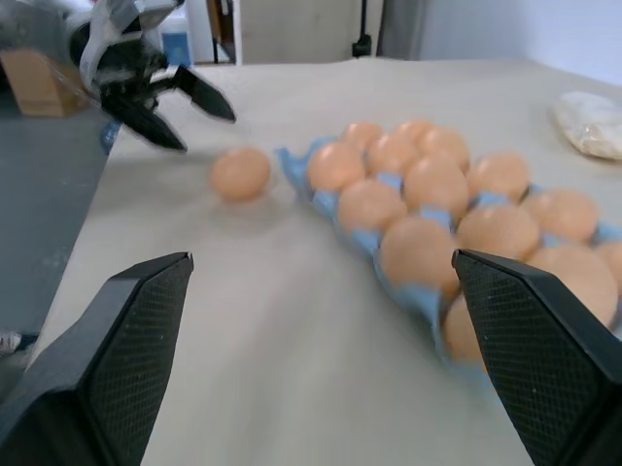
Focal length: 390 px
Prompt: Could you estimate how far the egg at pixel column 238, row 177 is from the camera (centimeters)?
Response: 27.7

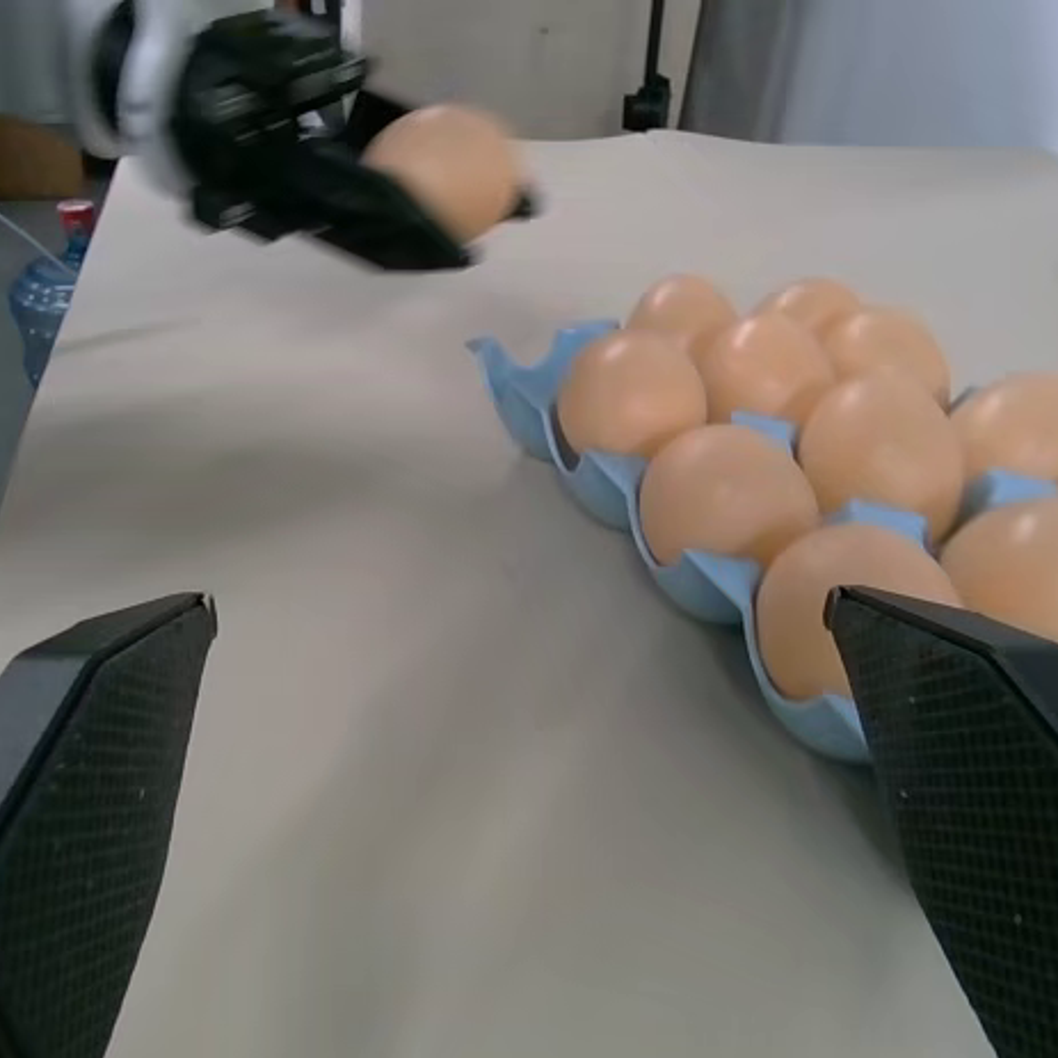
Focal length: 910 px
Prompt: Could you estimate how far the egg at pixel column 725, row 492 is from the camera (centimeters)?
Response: 20.5

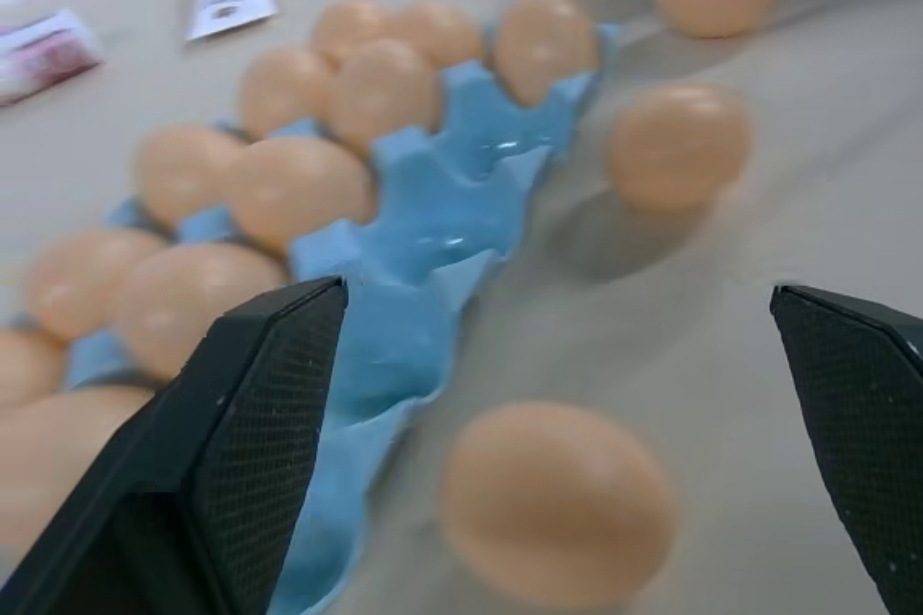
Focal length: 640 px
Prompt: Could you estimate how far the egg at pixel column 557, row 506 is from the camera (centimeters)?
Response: 11.4

